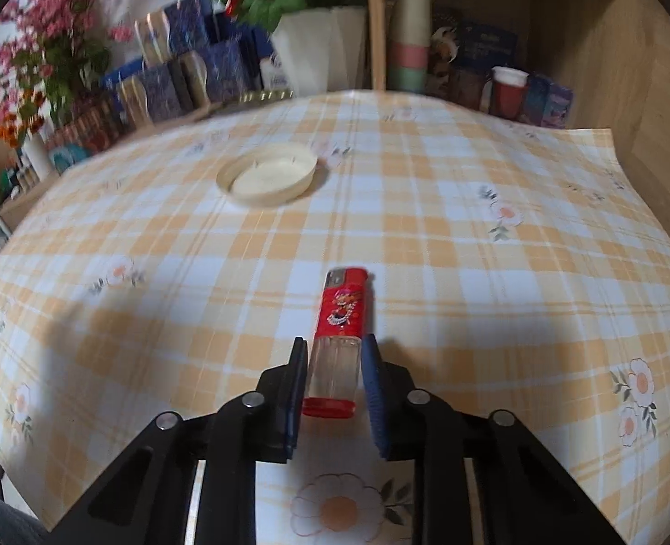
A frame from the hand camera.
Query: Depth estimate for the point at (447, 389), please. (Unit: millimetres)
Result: 120 millimetres or so.
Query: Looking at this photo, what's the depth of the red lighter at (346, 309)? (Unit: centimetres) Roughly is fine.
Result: It's about 14 centimetres away.
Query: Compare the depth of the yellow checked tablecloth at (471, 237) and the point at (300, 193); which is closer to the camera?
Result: Closer: the yellow checked tablecloth at (471, 237)
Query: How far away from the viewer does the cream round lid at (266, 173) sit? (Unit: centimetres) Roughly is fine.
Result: Roughly 25 centimetres.
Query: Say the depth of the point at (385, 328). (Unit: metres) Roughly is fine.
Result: 0.14 metres, roughly.
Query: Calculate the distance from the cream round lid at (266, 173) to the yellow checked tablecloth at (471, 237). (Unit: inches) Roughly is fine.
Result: Just about 7 inches.
